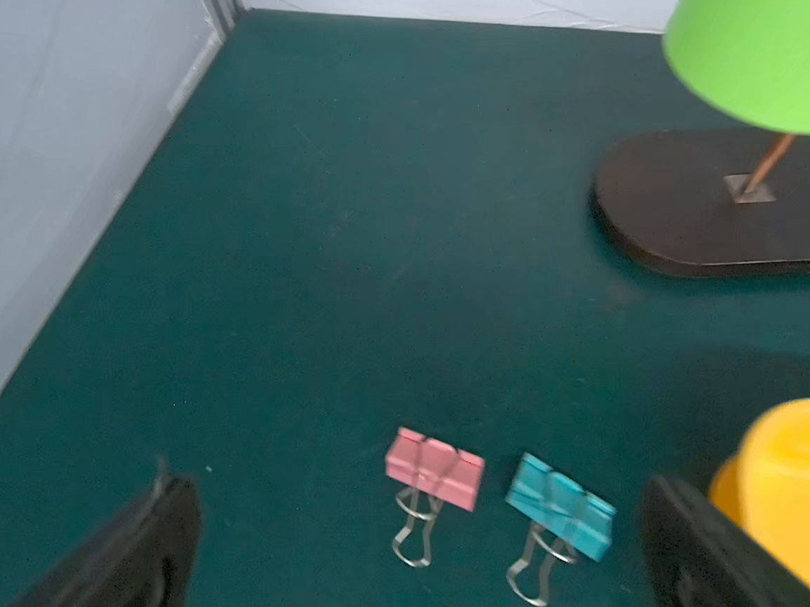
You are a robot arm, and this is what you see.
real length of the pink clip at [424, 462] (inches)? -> around 2.1in
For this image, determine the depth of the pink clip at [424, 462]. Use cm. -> About 26.8cm.
